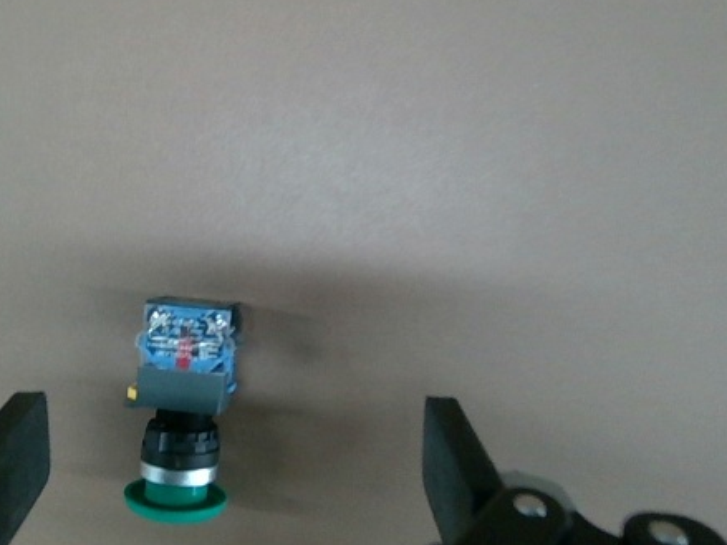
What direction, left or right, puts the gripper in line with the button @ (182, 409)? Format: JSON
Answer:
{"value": "left"}
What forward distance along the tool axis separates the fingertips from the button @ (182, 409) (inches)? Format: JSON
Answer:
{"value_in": 2.5}
